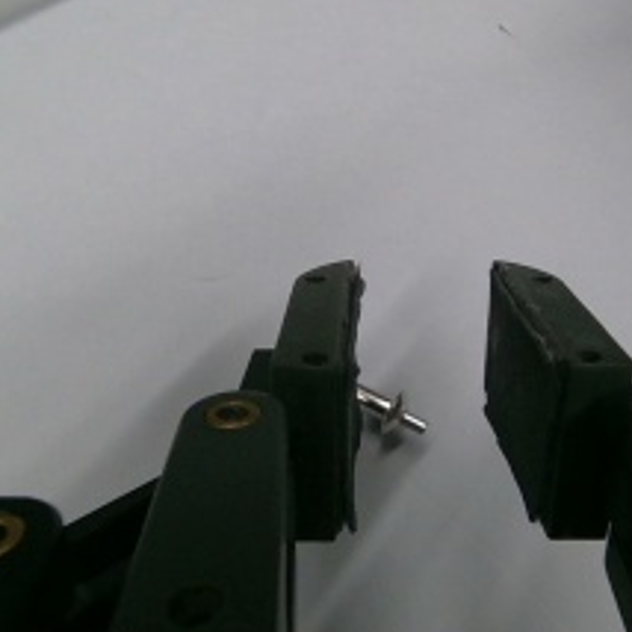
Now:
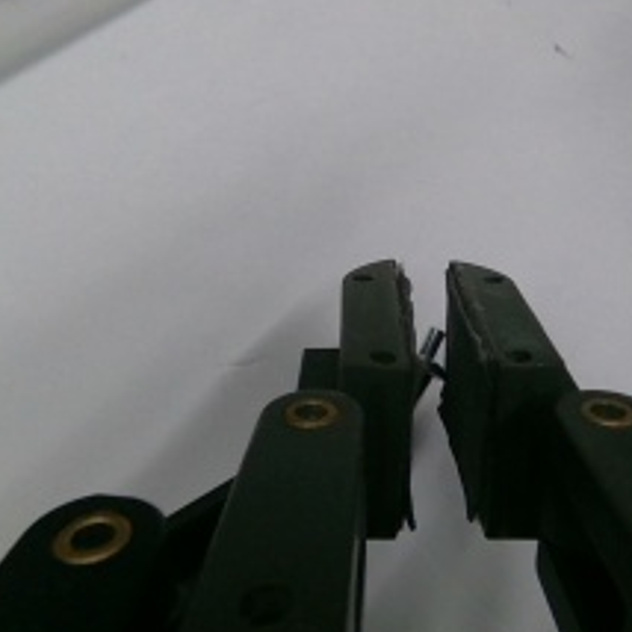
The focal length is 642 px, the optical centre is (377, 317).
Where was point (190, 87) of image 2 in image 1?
[168, 44]
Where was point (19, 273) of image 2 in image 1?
[9, 195]
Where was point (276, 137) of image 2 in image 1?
[245, 90]
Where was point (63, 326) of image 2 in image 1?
[48, 241]
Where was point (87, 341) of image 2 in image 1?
[69, 255]
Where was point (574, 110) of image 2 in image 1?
[515, 80]
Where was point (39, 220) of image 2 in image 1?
[28, 151]
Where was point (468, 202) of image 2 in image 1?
[416, 153]
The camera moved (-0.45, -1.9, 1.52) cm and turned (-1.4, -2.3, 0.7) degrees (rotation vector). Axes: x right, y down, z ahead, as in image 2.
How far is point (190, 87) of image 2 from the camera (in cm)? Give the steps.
Same point in image 1: (168, 44)
Lens distortion: small
With the camera's turn undone = (168, 44) rotated by (1.4, 2.3, -0.7) degrees = (191, 31)
Shift in y = 31 - 87 = -56 px
Pixels from centre = 31 - 317 = -286 px
Depth = (focal length × move down - pixels from centre × move ahead) / shift = (642 × (-1.9) - (-286) × 1.52) / (-56) = (-1219.8 - (-434.72)) / (-56) = -785.08 / (-56) = 14.0 cm
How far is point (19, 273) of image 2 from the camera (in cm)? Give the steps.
Same point in image 1: (9, 195)
Lens distortion: small
With the camera's turn undone = (9, 195) rotated by (1.4, 2.3, -0.7) degrees = (39, 186)
Shift in y = 186 - 273 = -87 px
Pixels from centre = 186 - 317 = -131 px
Depth = (focal length × move down - pixels from centre × move ahead) / shift = (642 × (-1.9) - (-131) × 1.52) / (-87) = (-1219.8 - (-199.12)) / (-87) = -1020.68 / (-87) = 11.7 cm
